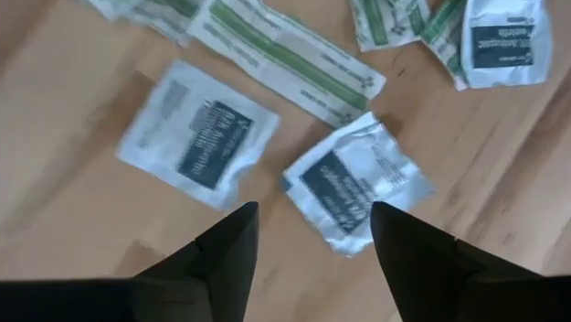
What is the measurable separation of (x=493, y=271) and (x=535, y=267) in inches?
5.18

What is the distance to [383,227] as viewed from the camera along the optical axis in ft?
0.307

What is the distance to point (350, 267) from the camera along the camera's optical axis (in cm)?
14.1

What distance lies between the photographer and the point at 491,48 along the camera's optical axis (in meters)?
0.146

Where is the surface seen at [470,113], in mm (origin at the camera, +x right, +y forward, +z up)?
(93, 148, 24)

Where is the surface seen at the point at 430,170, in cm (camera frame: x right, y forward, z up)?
(7.2, 14.5, -0.5)

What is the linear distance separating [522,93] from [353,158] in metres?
0.097

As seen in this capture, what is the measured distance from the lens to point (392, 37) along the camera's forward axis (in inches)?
5.63

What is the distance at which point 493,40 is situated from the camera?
5.74 inches

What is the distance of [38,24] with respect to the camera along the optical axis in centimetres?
13.1

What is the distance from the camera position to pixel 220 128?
0.443 feet

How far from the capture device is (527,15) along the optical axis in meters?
0.148

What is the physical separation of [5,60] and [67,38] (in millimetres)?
27

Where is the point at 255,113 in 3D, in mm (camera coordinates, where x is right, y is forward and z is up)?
(-14, 137, 22)

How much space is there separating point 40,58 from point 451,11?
19.3 cm

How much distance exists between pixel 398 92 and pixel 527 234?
0.100 m

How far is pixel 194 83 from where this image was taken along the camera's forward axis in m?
0.134

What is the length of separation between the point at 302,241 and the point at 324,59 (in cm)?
8.7
